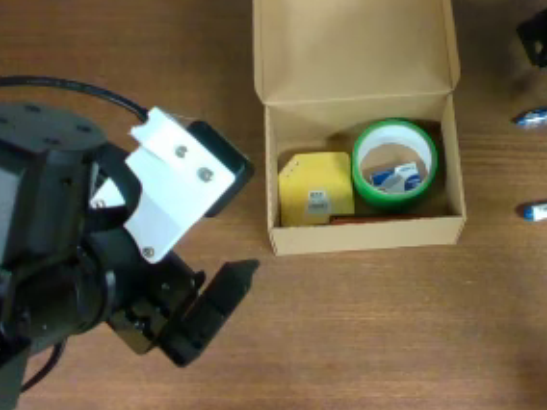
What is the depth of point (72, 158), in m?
0.393
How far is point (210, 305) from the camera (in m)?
0.510
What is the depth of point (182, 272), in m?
0.487
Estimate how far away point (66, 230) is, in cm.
40.7
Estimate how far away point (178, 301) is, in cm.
49.1
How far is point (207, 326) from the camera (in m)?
0.510
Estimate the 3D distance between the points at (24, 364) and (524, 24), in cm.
63.7
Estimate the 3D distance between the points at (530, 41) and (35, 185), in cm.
61.5
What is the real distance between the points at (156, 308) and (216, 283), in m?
0.037
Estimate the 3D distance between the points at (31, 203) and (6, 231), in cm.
1.8
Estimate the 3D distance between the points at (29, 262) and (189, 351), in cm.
14.6
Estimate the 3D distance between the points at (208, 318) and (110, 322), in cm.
5.8
